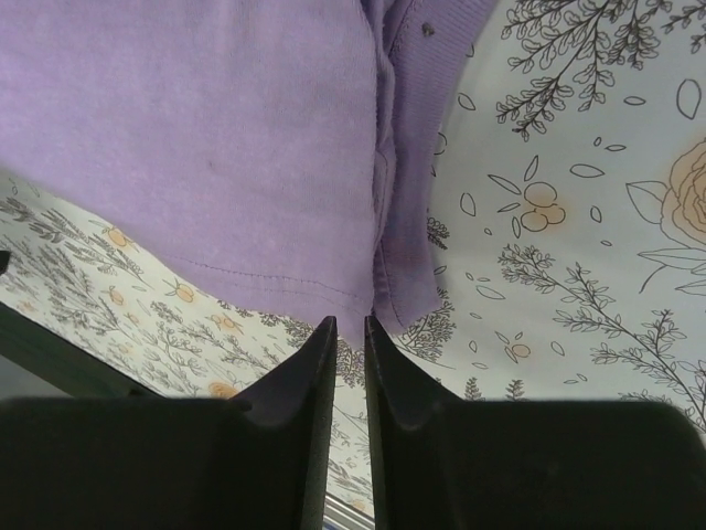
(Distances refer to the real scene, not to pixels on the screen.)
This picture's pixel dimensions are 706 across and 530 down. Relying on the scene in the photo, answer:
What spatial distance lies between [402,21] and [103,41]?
93mm

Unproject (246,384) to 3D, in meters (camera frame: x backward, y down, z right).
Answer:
(-0.290, 0.077, -0.072)

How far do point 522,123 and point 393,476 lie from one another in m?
0.106

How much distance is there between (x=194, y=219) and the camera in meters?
0.167

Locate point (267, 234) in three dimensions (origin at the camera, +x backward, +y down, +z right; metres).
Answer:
(-0.160, -0.013, -0.032)

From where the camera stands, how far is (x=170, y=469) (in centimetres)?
3.0

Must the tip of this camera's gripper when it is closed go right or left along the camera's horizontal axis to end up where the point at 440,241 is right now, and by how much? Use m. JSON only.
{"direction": "right", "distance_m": 0.033}

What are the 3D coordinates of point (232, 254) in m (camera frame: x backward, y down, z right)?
(-0.170, -0.006, -0.047)

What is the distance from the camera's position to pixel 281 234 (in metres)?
0.158

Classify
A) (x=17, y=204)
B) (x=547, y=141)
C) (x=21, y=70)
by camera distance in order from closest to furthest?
(x=547, y=141) → (x=21, y=70) → (x=17, y=204)

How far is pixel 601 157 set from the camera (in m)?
0.121

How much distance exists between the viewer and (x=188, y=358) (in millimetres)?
299

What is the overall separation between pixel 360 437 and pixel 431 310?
138 mm

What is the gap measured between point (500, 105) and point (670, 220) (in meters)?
0.060

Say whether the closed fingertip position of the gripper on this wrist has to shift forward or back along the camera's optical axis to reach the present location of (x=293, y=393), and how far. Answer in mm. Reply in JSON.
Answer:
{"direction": "back", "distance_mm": 67}

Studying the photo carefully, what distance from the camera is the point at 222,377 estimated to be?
11.71 inches

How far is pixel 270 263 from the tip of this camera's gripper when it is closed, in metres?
0.042

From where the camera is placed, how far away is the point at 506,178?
135 mm

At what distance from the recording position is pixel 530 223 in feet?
0.464

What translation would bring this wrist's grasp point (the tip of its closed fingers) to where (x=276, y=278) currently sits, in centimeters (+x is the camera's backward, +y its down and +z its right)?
(-2.2, -1.6, -2.9)

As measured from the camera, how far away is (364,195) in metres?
0.135

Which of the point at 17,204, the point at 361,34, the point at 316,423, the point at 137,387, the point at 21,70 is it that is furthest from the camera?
the point at 137,387

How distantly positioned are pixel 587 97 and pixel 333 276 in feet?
0.325

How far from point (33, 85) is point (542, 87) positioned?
0.559 feet

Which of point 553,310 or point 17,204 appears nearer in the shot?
point 553,310

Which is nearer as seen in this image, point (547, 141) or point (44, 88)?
point (547, 141)

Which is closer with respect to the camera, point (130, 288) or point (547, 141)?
point (547, 141)
